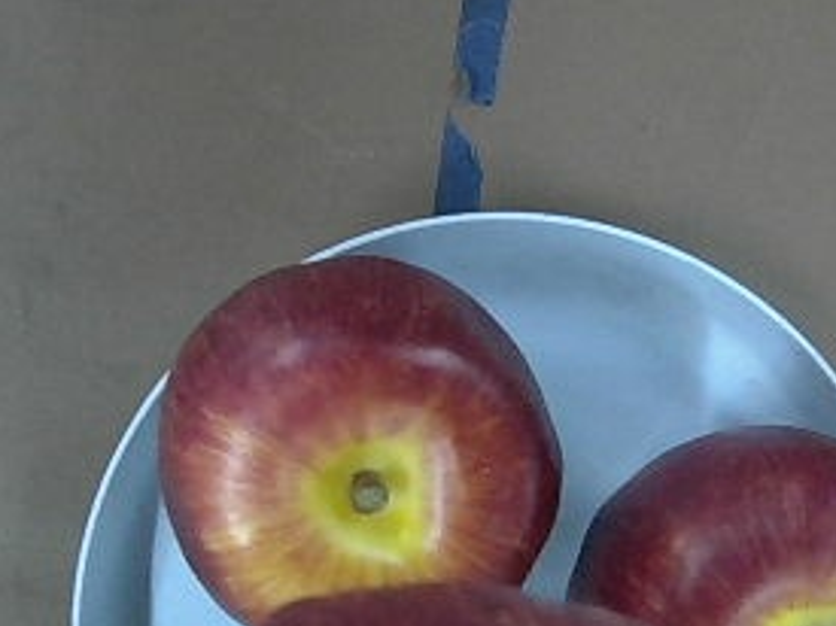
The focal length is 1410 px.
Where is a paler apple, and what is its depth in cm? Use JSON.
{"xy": [357, 436], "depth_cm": 24.6}
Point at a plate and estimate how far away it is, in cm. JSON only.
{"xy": [655, 354], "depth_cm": 31.0}
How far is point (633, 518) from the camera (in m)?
0.272
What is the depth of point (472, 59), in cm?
30.7
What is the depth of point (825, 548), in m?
0.255
